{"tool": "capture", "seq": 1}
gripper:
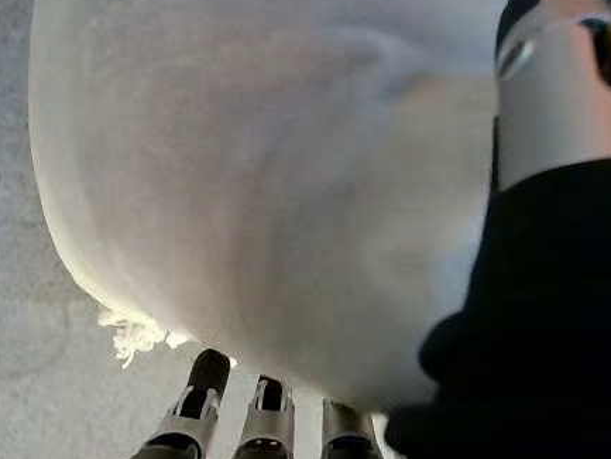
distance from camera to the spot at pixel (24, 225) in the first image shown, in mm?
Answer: 351
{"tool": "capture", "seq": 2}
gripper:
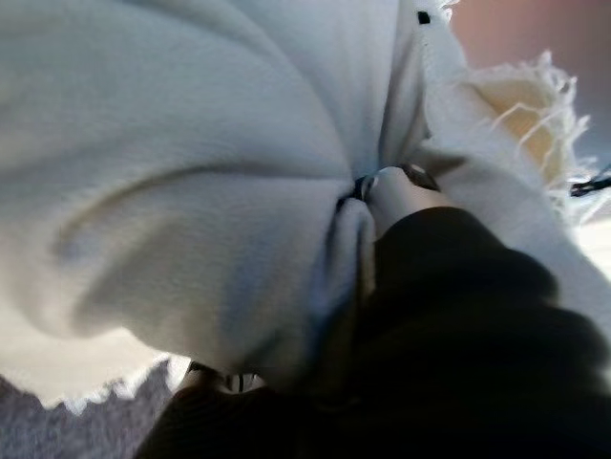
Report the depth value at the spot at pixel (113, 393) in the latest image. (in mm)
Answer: 320
